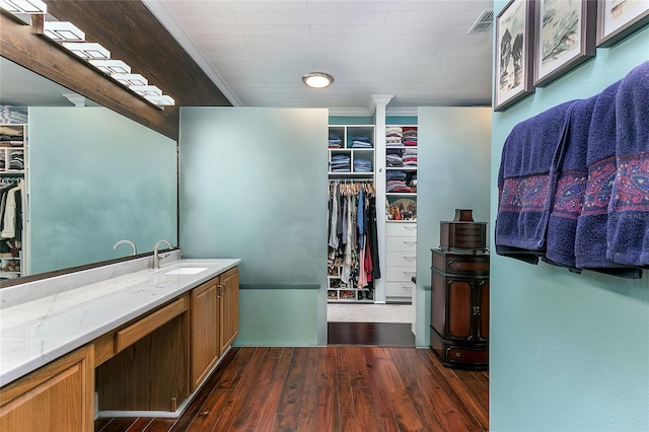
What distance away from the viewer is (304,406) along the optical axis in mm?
2025

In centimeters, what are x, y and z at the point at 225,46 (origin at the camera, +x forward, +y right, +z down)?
(281, -91, -156)

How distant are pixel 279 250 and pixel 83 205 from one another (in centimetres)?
162

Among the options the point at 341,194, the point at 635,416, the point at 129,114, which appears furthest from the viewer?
the point at 341,194

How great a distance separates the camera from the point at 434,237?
3.01m

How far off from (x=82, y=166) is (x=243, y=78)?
7.13 feet

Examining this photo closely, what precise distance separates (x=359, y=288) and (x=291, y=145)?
2.30m

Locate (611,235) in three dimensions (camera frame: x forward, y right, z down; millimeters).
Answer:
(698, 658, 45)

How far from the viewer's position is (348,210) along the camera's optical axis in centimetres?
425

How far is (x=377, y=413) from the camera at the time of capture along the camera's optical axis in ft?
6.41

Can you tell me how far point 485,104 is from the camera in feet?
14.0

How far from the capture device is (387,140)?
4477mm

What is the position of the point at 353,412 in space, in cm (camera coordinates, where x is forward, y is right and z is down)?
(196, 19, 126)

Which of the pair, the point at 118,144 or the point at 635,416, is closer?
the point at 635,416

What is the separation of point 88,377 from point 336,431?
1.33m

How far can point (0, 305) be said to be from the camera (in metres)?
1.32

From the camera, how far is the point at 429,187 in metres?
3.00

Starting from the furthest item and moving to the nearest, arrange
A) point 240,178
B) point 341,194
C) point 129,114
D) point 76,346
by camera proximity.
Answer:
1. point 341,194
2. point 240,178
3. point 129,114
4. point 76,346

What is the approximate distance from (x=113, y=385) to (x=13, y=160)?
4.74 feet

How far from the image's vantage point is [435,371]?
8.21ft

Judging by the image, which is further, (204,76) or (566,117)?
(204,76)

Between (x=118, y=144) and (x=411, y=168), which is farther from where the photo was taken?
(x=411, y=168)

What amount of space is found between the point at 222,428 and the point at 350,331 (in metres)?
1.78
